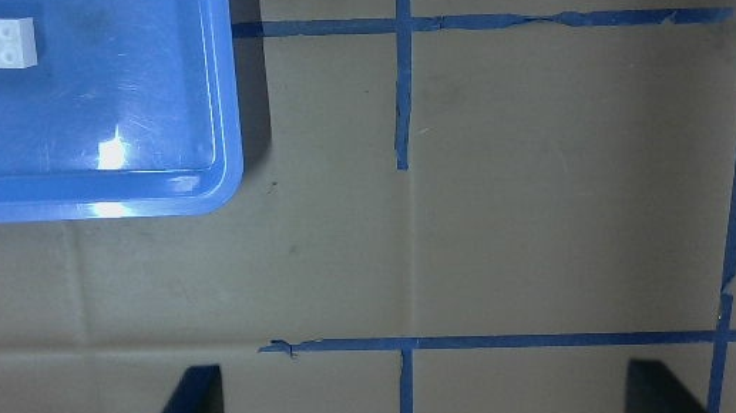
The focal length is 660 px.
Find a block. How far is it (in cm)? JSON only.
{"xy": [3, 42], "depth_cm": 42.9}
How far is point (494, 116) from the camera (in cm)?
45.8
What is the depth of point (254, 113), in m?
0.460
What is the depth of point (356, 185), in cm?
47.2
